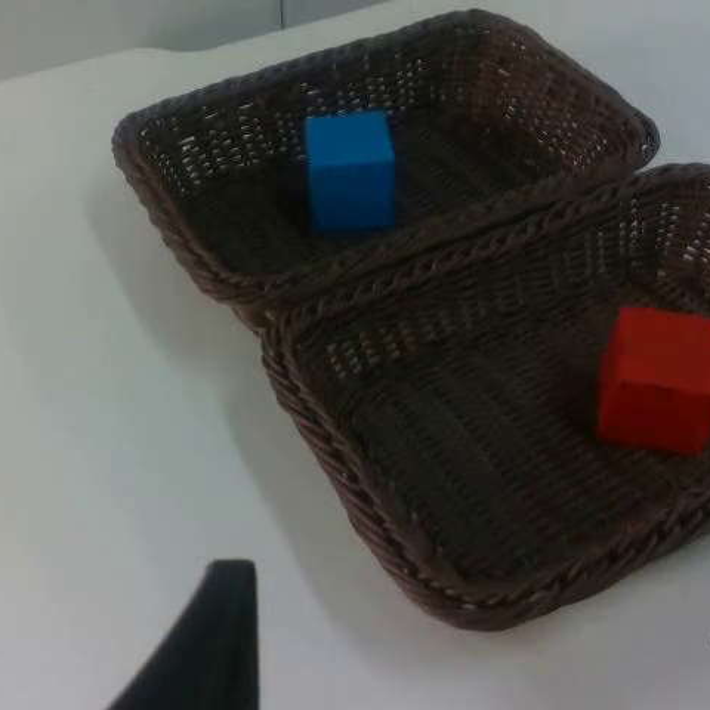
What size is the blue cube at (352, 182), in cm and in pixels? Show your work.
Real size ≈ 6.9 cm
Opposite edges: (348, 114), (355, 229)
Size in the image = sqrt((355 - 348)^2 + (229 - 114)^2) = 115 px
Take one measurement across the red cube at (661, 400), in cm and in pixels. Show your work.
Real size ≈ 6.8 cm
Opposite edges: (654, 449), (676, 313)
Size in the image = sqrt((676 - 654)^2 + (449 - 313)^2) = 138 px
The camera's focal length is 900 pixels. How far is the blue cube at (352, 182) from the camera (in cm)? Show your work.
Depth = focal length * real size / size in the image = 900 * 6.9 / 115 = 54.0 cm
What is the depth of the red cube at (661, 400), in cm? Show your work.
Depth = focal length * real size / size in the image = 900 * 6.8 / 138 = 44.3 cm
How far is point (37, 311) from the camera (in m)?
0.555
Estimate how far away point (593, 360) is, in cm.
49.6
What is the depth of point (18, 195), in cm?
63.0
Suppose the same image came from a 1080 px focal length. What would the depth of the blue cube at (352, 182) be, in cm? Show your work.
Depth = focal length * real size / size in the image = 1080 * 6.9 / 115 = 64.8 cm
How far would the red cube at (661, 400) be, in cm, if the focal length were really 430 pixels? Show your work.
Depth = focal length * real size / size in the image = 430 * 6.8 / 138 = 21.2 cm
